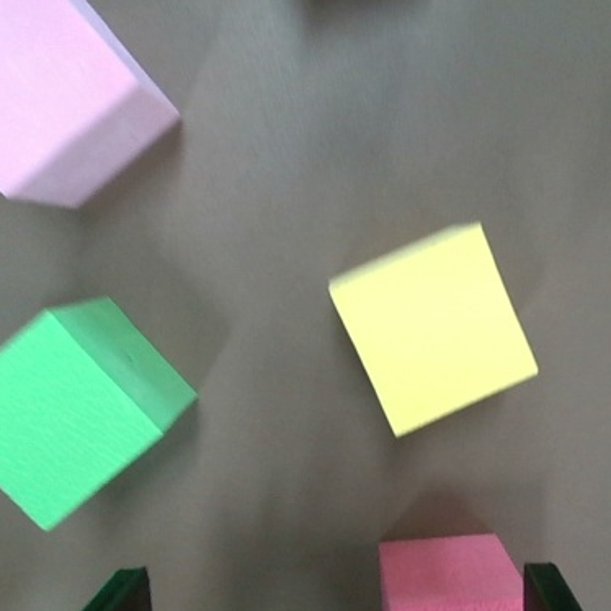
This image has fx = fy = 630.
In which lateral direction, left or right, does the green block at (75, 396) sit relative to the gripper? Left, I think.
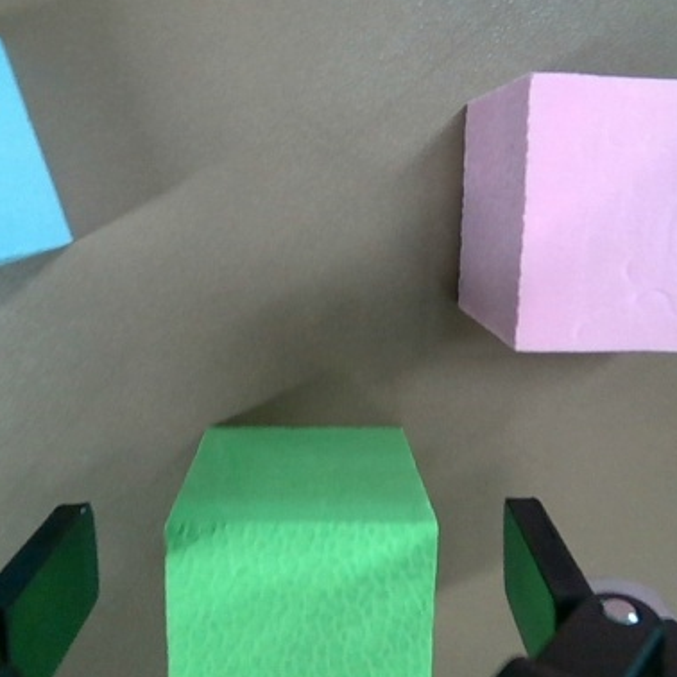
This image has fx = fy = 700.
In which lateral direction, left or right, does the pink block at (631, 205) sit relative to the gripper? Right, I think.
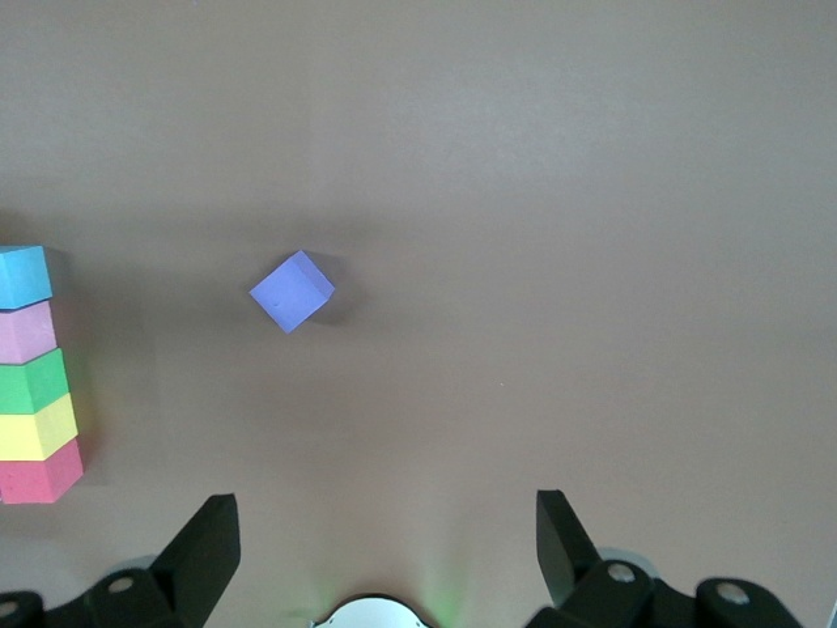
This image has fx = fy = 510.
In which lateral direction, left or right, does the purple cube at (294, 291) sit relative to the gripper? Left, I think.
